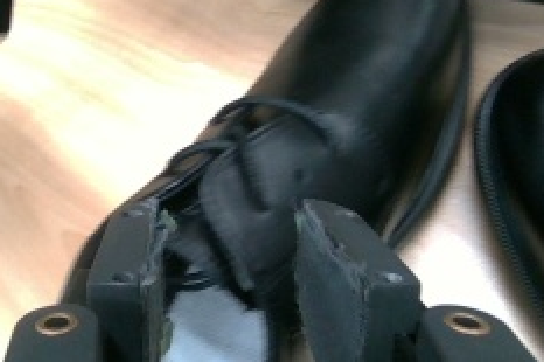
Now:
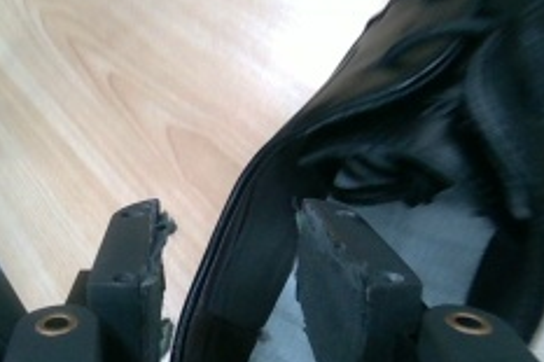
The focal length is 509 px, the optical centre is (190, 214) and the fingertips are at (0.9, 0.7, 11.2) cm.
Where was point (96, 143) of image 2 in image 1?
[2, 249]
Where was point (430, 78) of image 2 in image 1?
[187, 184]
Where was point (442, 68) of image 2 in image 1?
[196, 176]
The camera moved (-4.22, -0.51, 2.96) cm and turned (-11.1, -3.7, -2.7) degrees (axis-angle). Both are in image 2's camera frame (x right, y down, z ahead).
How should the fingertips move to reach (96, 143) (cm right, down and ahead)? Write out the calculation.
Match in image 1: (2, 249)
Lens distortion: small
Corrected for the turn = (2, 249) rotated by (11.1, 3.7, 2.7) degrees = (38, 142)
Disparity in x = 38 − 96 = -58 px
Pixels from centre = 38 − 190 = -152 px
Depth = (focal length × move right − pixels from centre × move ahead) / disparity = (509 × (-4.22) − (-152) × 2.96) / (-58) = (-2147.98 − (-449.92)) / (-58) = -1698.06 / (-58) = 29.3 cm
Right of the camera = (x − centre x) × depth / focal length = (96 − 190) × 29.3 / 509 = -5.4 cm
Down from the camera = (y − centre y) × depth / focal length = (143 − 214) × 29.3 / 509 = -4.1 cm
From the fingertips = (right, down, depth) − fingertips = (-5.4, -4.1, 29.3) − (0.9, 0.7, 11.2) = (-6.3, -4.8, 18.1) cm
Between the fingers? no
